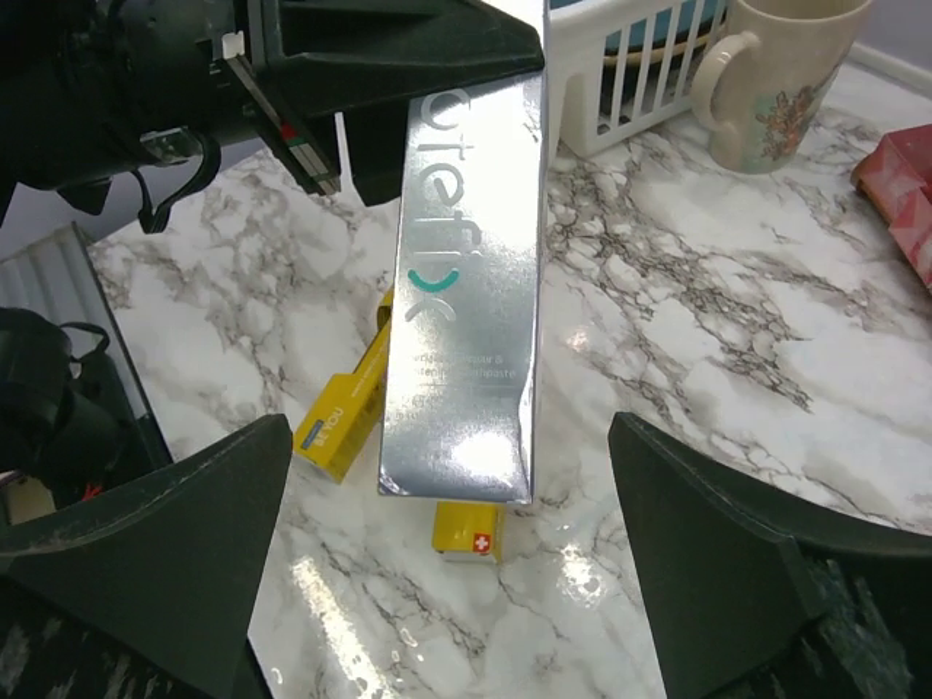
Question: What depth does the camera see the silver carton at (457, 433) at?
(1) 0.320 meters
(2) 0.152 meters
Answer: 2

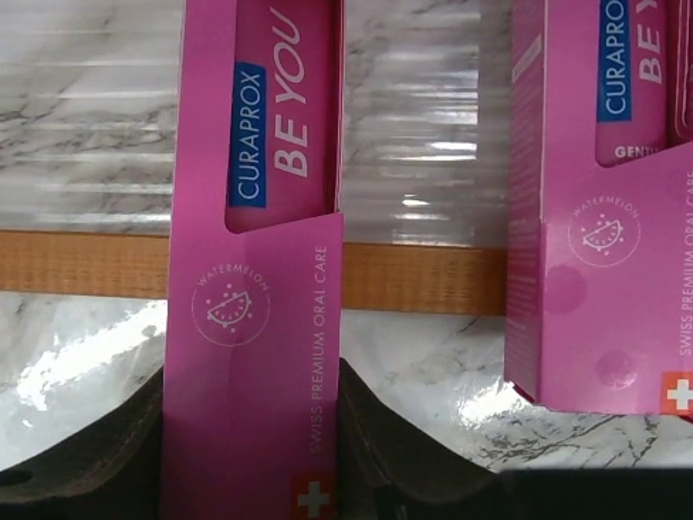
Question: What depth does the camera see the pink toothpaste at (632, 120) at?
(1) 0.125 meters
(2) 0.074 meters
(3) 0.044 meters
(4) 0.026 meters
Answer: 1

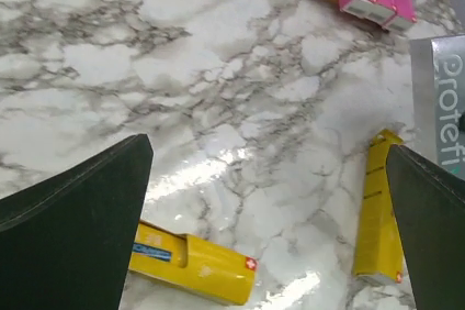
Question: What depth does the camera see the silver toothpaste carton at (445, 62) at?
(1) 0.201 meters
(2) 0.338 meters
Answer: 2

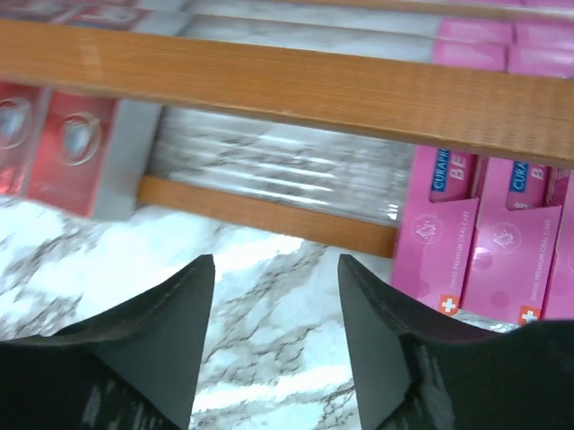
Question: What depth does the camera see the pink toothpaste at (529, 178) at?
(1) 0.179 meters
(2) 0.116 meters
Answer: 1

